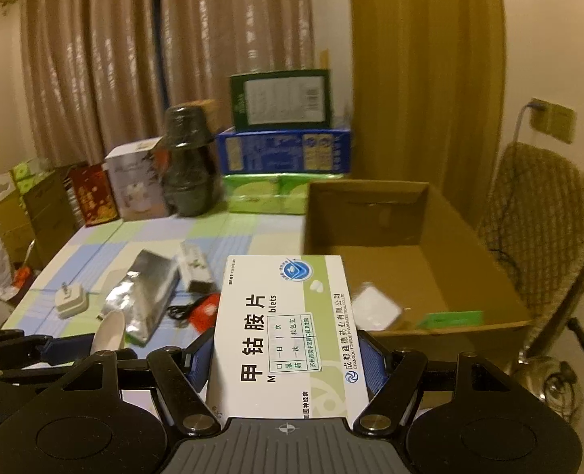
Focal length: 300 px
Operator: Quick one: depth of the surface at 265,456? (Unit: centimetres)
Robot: The surface at 265,456 sits about 4.5 centimetres away.
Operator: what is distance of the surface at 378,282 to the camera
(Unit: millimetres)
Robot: Around 450 millimetres.
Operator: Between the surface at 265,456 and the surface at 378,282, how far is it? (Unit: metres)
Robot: 0.429 metres or so.
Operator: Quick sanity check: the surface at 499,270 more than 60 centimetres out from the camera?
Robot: no
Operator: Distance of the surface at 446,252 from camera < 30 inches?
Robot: yes
